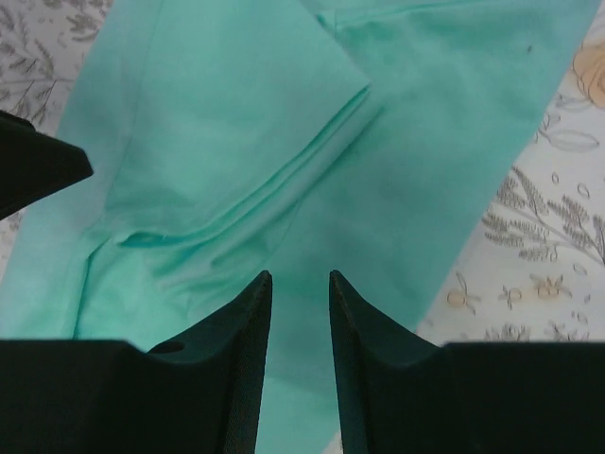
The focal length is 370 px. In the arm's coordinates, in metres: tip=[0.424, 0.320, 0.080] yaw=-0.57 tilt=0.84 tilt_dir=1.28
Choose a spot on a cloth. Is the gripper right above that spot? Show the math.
Cloth: pixel (185, 253)
Going straight down, the gripper lands at: (329, 260)
Offset right in the picture ≈ -0.074 m
Offset up in the picture ≈ 0.004 m
Picture right, in the arm's axes = (cos(yaw), sin(yaw)) = (cos(-0.57), sin(-0.57)) = (0.842, -0.540)
Picture up, in the arm's axes = (-sin(yaw), cos(yaw)) = (0.540, 0.842)
Move = offset right × picture right + offset up × picture up = -0.074 × (0.842, -0.540) + 0.004 × (0.540, 0.842) = (-0.060, 0.043) m
New position = tip + move = (0.424, 0.320) + (-0.060, 0.043) = (0.364, 0.363) m
Distance to move = √((-0.060)² + 0.043²) = 0.074 m
Lined up (within 0.02 m)? 0.074 ≥ 0.02, so no
